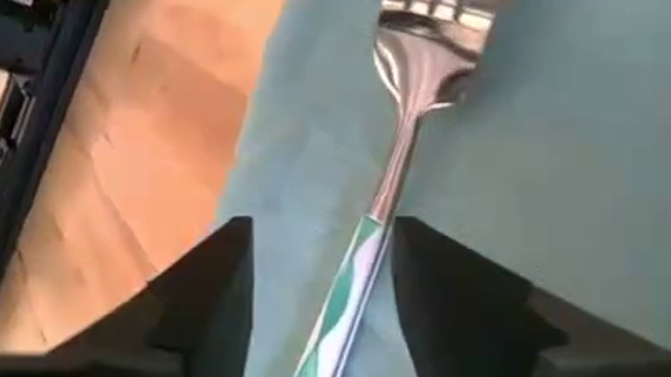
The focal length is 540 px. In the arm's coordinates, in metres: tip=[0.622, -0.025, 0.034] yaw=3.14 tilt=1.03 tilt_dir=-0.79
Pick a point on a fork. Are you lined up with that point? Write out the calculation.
Fork: pixel (439, 9)
Where the gripper would land if lowered straight down: (433, 252)
Offset right in the picture ≈ 0.012 m
Offset up in the picture ≈ 0.060 m
Picture right, in the arm's axes = (cos(yaw), sin(yaw)) = (cos(3.14), sin(3.14)) = (-1.000, 0.002)
Picture up, in the arm's axes = (-sin(yaw), cos(yaw)) = (-0.002, -1.000)
Move = offset right · picture right + offset up · picture up = 0.012 · (-1.000, 0.002) + 0.060 · (-0.002, -1.000) = (-0.012, -0.060) m
New position = tip + move = (0.622, -0.025) + (-0.012, -0.060) = (0.610, -0.085) m
Length of the move = √((-0.012)² + (-0.060)²) = 0.061 m
Lined up (within 0.02 m)? 0.061 ≥ 0.02, so no
